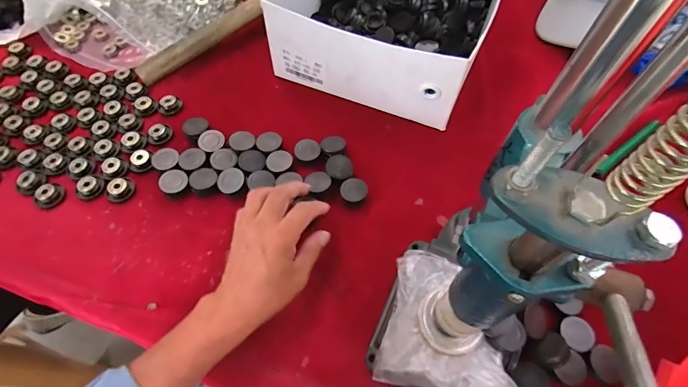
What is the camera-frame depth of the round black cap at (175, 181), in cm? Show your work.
Edges: (157, 182), (188, 182)
Real size across the line of sight ≈ 3.7 cm
Size in the image = 188 − 157 = 31 px
Focal length ≈ 380 px
Distance from the camera = focal length × real size ÷ size in the image = 380 × 3.7 ÷ 31 = 45.4 cm
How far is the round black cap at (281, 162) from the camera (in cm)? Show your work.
Edges: (265, 161), (293, 161)
Real size across the line of sight ≈ 3.4 cm
Size in the image = 293 − 265 = 28 px
Distance from the camera = focal length × real size ÷ size in the image = 380 × 3.4 ÷ 28 = 46.1 cm
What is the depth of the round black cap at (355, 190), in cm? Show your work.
Edges: (339, 190), (368, 190)
Real size across the line of sight ≈ 3.5 cm
Size in the image = 368 − 339 = 29 px
Distance from the camera = focal length × real size ÷ size in the image = 380 × 3.5 ÷ 29 = 45.9 cm
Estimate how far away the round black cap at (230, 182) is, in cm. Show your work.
Edges: (217, 181), (244, 181)
Real size across the line of sight ≈ 3.3 cm
Size in the image = 244 − 217 = 27 px
Distance from the camera = focal length × real size ÷ size in the image = 380 × 3.3 ÷ 27 = 46.4 cm
